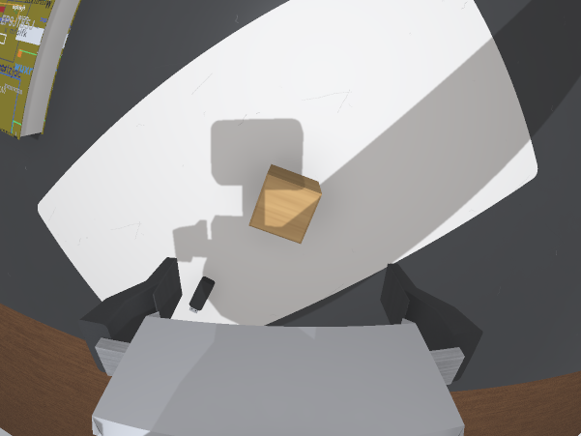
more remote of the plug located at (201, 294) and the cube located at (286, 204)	the plug
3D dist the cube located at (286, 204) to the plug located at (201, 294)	0.124 meters
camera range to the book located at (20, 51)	0.161 meters
